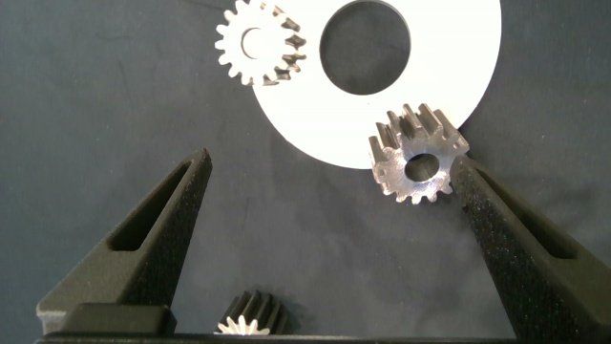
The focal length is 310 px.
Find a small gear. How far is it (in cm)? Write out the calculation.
Position in the image: (262, 42)
Edges: (216, 42), (305, 42)
Apparent span = 305 − 216 = 89 px
Real span ≈ 4.7 cm
Distance = focal length × real span / apparent span = 310 × 4.7 / 89 = 16.4 cm
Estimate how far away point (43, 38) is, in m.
0.223
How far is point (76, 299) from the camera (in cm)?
6.4
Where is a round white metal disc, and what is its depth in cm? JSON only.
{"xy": [323, 118], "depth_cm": 18.6}
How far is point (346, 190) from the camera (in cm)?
20.7
